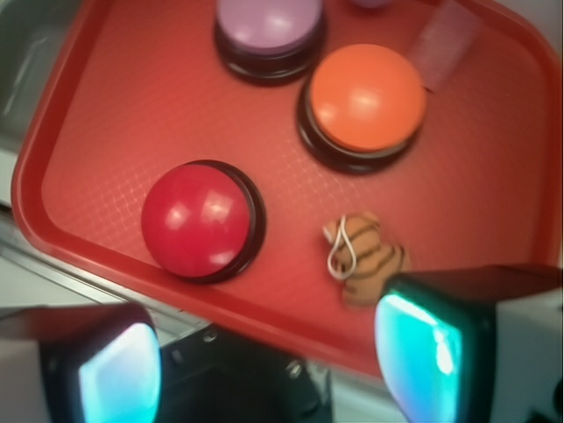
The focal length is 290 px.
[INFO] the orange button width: 7.0 centimetres.
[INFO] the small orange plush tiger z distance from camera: 16.9 centimetres.
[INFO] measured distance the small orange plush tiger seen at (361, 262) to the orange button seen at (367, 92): 10.2 centimetres.
